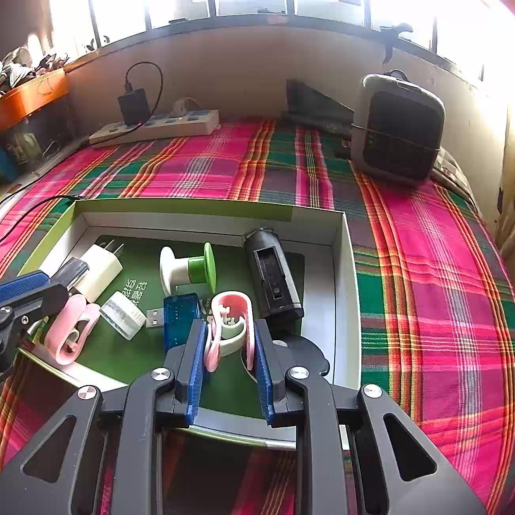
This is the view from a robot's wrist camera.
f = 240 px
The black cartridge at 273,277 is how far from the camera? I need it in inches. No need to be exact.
Close to 6 in.
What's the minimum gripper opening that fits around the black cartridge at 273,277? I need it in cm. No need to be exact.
Best guess: 2 cm.
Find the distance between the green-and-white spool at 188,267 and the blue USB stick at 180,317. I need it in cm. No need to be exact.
Roughly 3 cm in a straight line.
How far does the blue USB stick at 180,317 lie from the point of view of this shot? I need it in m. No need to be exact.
I'd say 0.14 m.
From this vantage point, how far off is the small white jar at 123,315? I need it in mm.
Estimated at 131 mm.
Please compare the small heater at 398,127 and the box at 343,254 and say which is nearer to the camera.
The box is in front.
